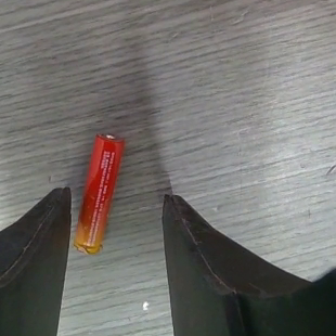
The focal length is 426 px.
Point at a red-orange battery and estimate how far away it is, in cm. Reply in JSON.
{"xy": [100, 178], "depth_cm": 14.4}
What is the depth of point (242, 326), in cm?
5.4
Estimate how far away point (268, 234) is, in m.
0.155
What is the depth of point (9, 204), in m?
0.158
